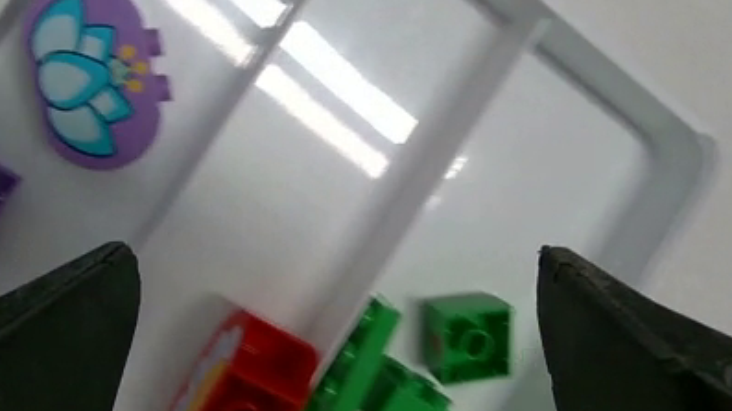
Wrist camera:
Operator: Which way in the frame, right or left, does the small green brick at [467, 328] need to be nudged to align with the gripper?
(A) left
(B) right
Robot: (A) left
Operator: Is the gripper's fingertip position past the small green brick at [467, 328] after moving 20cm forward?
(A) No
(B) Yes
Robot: (B) Yes
